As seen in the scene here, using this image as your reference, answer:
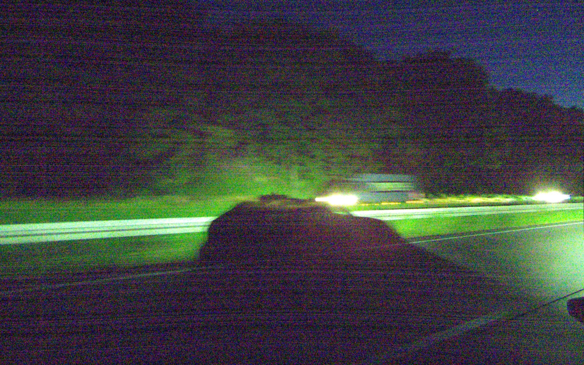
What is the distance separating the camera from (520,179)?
53069 mm

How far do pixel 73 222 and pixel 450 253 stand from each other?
7502 mm

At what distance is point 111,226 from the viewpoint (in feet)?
17.9

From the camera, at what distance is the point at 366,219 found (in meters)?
8.53

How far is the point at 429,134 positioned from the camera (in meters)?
35.7

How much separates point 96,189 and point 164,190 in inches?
191

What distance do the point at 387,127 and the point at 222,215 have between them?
983 inches

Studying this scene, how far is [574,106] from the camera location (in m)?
56.3

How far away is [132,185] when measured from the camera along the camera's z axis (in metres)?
24.1

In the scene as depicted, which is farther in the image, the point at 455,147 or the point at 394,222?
the point at 455,147

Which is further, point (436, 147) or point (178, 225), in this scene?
point (436, 147)

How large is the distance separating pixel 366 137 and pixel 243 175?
1219 cm

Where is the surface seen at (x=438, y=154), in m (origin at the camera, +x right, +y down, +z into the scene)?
(18.50, -3.72, 38.48)

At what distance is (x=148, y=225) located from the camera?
5.80 meters

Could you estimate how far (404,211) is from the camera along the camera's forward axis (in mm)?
9303

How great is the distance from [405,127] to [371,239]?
85.1ft

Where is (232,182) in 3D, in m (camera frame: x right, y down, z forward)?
(-5.78, -0.23, 27.99)

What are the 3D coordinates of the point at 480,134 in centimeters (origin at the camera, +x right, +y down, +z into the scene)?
(2291, -589, 3690)

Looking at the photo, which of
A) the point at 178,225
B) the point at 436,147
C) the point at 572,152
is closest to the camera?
the point at 178,225

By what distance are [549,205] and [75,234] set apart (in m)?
18.4

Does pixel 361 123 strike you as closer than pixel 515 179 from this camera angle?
Yes

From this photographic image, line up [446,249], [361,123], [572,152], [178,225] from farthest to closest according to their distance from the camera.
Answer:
[572,152], [361,123], [446,249], [178,225]

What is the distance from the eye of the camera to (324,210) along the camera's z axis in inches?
308
